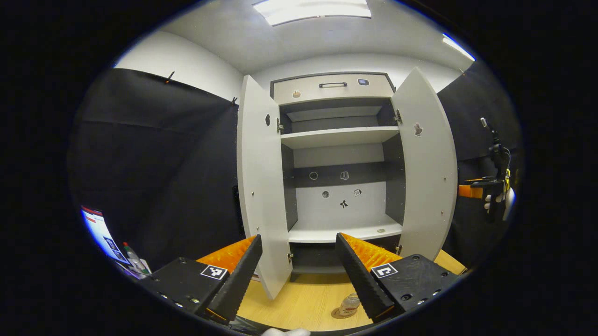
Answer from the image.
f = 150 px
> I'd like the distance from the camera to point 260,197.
It's 0.341 meters away.
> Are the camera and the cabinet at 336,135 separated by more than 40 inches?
no
